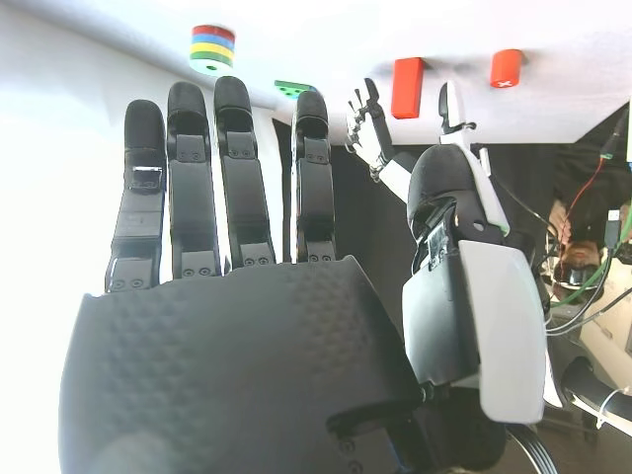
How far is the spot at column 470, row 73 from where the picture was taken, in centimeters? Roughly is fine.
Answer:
Approximately 39 centimeters.
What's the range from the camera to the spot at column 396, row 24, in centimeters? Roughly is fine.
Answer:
Approximately 30 centimeters.
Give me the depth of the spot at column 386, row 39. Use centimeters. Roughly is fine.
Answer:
Approximately 33 centimeters.
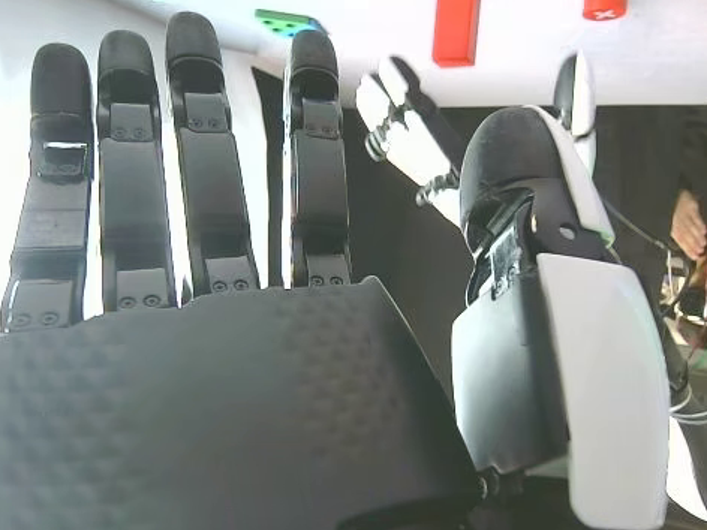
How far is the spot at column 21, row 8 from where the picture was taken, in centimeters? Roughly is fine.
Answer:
Approximately 39 centimeters.
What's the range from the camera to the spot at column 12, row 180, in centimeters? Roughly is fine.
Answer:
Approximately 38 centimeters.
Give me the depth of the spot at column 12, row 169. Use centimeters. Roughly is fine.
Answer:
Approximately 38 centimeters.
